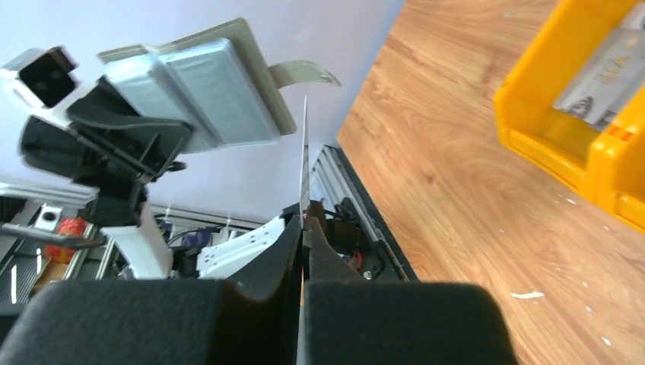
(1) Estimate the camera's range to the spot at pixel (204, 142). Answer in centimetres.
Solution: 29.7 centimetres.
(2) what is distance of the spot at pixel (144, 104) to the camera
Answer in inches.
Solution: 10.9 inches.
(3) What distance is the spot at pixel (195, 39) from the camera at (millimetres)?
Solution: 224 millimetres.
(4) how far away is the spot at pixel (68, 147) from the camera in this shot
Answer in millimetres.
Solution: 349 millimetres.
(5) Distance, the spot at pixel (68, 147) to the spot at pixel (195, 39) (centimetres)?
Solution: 23.2 centimetres.
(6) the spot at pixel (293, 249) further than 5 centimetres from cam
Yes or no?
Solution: Yes.
